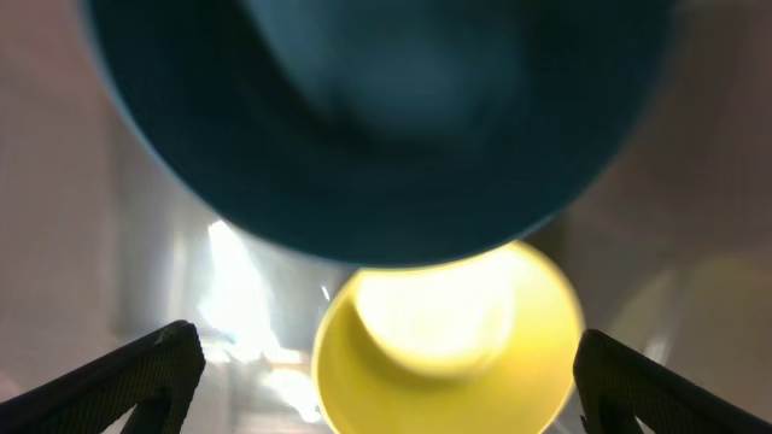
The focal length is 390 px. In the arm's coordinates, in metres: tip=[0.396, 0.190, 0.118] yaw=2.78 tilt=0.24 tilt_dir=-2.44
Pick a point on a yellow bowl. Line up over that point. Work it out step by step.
Yellow bowl: pixel (440, 411)
Spot straight below the gripper: (356, 228)
Error right in the image ≈ 0.044 m
Error up in the image ≈ -0.096 m
Image right, in the arm's axes = (cos(yaw), sin(yaw)) = (cos(2.78), sin(2.78)) = (-0.935, 0.354)
Image up, in the arm's axes = (-sin(yaw), cos(yaw)) = (-0.354, -0.935)
Move = error right × image right + error up × image up = 0.044 × (-0.935, 0.354) + (-0.096) × (-0.354, -0.935) = (-0.007, 0.105) m
New position = tip + move = (0.396, 0.190) + (-0.007, 0.105) = (0.389, 0.295) m
Distance to move = √((-0.007)² + 0.105²) = 0.105 m
Lined up to begin with (within 0.02 m)? 0.105 ≥ 0.02, so no
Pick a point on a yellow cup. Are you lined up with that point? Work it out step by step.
Yellow cup: pixel (471, 375)
Spot straight below the gripper: (356, 228)
Error right in the image ≈ 0.063 m
Error up in the image ≈ -0.081 m
Image right, in the arm's axes = (cos(yaw), sin(yaw)) = (cos(2.78), sin(2.78)) = (-0.935, 0.354)
Image up, in the arm's axes = (-sin(yaw), cos(yaw)) = (-0.354, -0.935)
Move = error right × image right + error up × image up = 0.063 × (-0.935, 0.354) + (-0.081) × (-0.354, -0.935) = (-0.030, 0.098) m
New position = tip + move = (0.396, 0.190) + (-0.030, 0.098) = (0.366, 0.288) m
Distance to move = √((-0.030)² + 0.098²) = 0.102 m
Lined up (within 0.02 m)? 0.102 ≥ 0.02, so no
